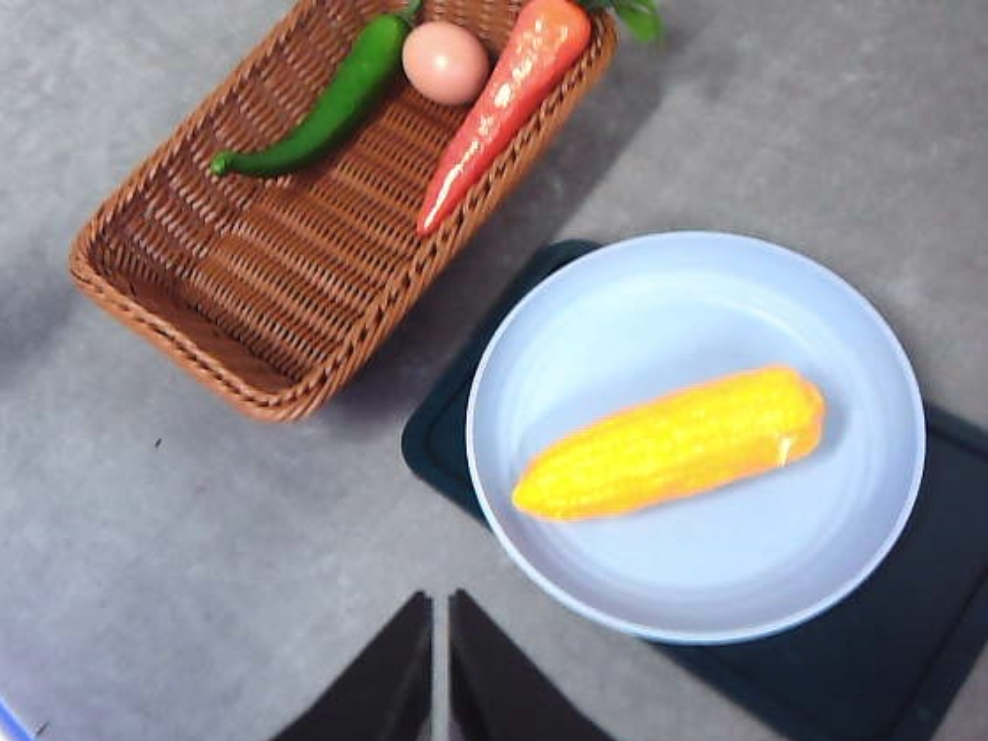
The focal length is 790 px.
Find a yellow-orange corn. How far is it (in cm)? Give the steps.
Location: (670, 444)
Opposite edges: (512, 495), (824, 401)
Apparent span = sqrt((824 - 512)^2 + (495 - 401)^2) = 326 px
Real span ≈ 13.8 cm
Distance from the camera = focal length * real span / apparent span = 790 * 13.8 / 326 = 33.4 cm
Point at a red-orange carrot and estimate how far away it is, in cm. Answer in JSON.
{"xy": [504, 106], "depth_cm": 41.9}
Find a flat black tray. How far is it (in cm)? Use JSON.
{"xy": [898, 679], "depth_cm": 32.8}
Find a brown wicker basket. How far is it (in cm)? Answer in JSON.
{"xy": [239, 266], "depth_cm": 48.0}
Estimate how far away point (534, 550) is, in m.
0.364
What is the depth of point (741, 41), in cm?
48.1
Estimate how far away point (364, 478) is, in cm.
42.0
